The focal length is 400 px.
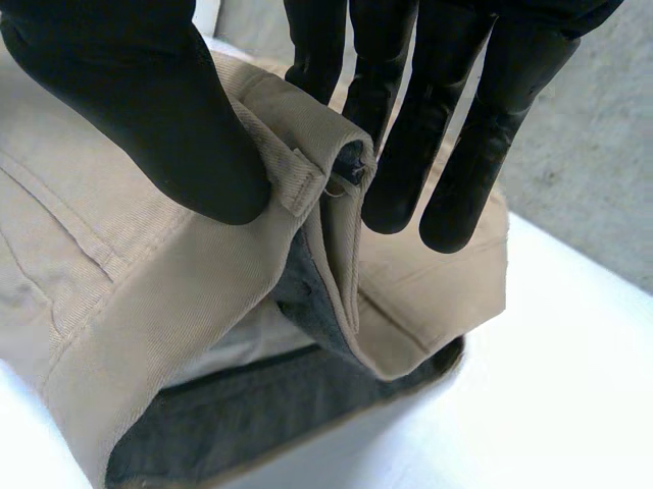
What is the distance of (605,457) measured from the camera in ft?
0.812

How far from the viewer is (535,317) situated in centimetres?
36.7

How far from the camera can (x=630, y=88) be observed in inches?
21.19

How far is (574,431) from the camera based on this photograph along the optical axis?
0.837 feet

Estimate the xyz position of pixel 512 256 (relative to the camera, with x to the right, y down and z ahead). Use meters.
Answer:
(0.234, 0.019, 0.493)

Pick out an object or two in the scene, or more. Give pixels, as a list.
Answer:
- shorts (440,274)

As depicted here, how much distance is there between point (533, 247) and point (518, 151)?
0.563ft

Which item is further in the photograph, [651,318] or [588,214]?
[588,214]

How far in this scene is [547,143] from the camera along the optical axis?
609 millimetres

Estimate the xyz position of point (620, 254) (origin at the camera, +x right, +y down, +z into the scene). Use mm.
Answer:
(440, 19, 587)

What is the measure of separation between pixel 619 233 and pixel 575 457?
46.8cm

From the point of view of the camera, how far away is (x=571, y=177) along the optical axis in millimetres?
601

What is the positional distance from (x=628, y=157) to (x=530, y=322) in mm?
369

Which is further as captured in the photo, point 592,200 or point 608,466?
point 592,200

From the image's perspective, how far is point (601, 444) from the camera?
0.838ft

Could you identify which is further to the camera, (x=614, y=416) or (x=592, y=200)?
(x=592, y=200)

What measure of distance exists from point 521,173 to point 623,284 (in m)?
0.215

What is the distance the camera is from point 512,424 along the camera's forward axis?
9.44 inches
